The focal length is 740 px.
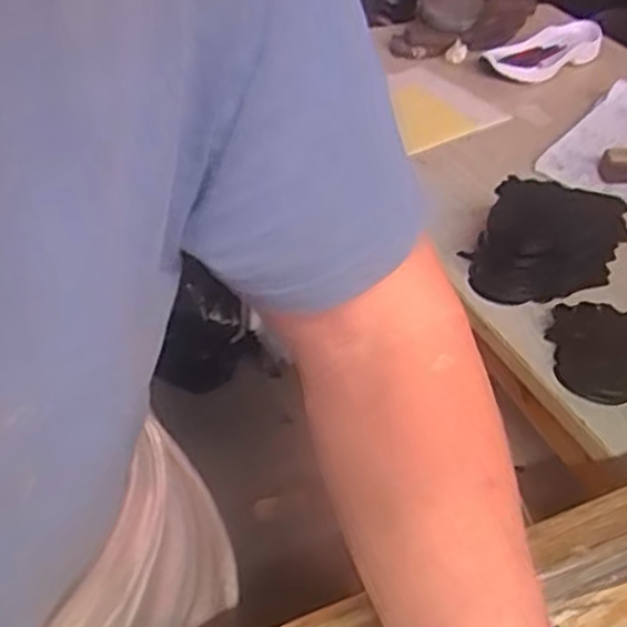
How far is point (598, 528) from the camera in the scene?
372 mm

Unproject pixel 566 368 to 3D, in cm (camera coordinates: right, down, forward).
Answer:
(25.4, 5.6, 73.3)

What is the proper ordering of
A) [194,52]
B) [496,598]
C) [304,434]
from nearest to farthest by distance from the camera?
[194,52] < [496,598] < [304,434]

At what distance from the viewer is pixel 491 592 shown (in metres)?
0.268

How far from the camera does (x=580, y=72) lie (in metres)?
1.265

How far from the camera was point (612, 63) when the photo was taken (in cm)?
129.9

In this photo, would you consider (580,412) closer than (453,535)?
No

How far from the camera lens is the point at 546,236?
0.772 metres

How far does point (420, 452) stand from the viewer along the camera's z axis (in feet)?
0.988

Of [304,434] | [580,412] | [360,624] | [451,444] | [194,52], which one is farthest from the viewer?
[304,434]

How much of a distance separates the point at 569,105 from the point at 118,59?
108.2 cm

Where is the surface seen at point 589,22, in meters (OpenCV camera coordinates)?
(0.488, -0.512, 1.314)

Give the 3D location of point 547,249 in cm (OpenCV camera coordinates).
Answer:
(24.4, -6.7, 76.7)

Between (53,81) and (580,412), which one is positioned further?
(580,412)

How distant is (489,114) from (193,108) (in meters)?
0.984

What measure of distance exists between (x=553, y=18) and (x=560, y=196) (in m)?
0.690

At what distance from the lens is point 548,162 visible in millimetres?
1046

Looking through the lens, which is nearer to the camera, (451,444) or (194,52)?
(194,52)

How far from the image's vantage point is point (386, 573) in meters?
0.293

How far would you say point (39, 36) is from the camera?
19.9 cm

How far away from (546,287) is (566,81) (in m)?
0.594

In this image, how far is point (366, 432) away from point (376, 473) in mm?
19

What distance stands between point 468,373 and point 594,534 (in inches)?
4.80
